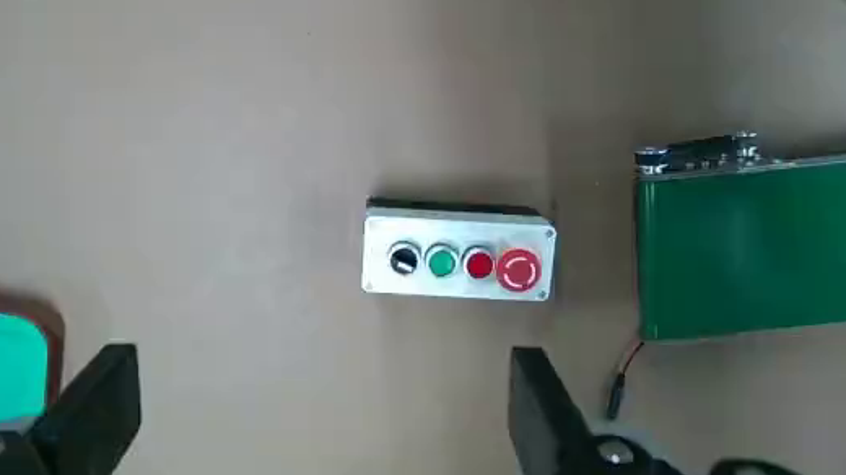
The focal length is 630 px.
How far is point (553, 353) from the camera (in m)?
0.651
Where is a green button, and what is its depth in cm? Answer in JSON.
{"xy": [441, 261], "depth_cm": 55.5}
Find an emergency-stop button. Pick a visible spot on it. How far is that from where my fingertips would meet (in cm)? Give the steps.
Where the fingertips would meet: pixel (328, 356), depth ≈ 15.6 cm
Emergency-stop button: pixel (516, 265), depth ≈ 54.7 cm
Ahead = object depth - fingertip depth = 54.7 - 15.6 = 39.1 cm
Right of the fingertips ≈ 14.2 cm
Down from the fingertips ≈ 4.8 cm
Straight-line distance = √(ahead² + right² + down²) = √(39.1² + 14.2² + 4.8²) = 41.9 cm
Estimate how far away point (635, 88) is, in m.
0.607
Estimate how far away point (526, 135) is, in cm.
61.4
